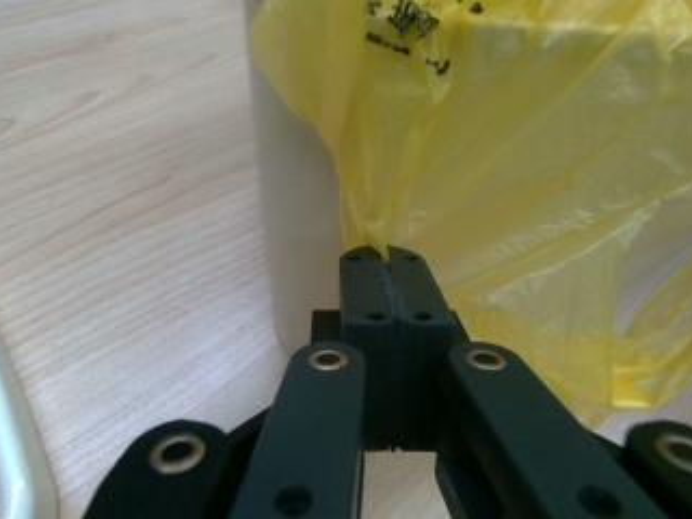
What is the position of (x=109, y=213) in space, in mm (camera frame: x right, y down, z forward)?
(-118, -23, 229)

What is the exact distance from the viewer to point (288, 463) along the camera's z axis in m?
0.053

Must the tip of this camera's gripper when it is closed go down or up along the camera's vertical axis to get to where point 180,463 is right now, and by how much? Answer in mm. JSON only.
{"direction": "down", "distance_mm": 17}

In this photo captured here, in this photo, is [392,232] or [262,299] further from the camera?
[262,299]

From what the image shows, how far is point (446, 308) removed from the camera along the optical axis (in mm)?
86

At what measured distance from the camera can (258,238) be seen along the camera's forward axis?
0.229m

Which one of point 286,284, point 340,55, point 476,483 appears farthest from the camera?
point 286,284

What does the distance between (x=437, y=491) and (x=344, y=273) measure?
0.109 m

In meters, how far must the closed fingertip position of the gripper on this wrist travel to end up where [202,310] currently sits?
0.112

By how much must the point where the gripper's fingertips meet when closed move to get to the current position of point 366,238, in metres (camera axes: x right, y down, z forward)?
(-0.001, -0.013, 0.006)

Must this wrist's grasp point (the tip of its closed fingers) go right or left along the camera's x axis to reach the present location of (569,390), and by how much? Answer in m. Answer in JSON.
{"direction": "right", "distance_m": 0.083}

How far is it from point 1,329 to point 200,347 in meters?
0.080

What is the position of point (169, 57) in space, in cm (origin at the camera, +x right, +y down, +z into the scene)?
(-12.2, -14.0, 32.0)

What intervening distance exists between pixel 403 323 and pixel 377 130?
0.042 m

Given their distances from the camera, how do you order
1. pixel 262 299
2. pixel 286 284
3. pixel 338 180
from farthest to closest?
pixel 262 299, pixel 286 284, pixel 338 180

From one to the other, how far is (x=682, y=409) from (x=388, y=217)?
0.169 meters

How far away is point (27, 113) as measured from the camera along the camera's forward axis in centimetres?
26.8

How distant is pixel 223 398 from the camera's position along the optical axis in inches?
7.02

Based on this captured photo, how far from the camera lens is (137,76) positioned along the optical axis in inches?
11.89

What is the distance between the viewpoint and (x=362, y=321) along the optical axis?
8.1 centimetres

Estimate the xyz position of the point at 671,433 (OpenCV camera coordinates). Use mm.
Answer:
(40, 22, 59)

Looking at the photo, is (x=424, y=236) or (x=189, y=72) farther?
(x=189, y=72)

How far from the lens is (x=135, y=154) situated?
256mm

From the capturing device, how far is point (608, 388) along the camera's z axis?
0.196 metres

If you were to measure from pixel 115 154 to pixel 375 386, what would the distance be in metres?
0.232

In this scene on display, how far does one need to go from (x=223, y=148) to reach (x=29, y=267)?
11.7 cm
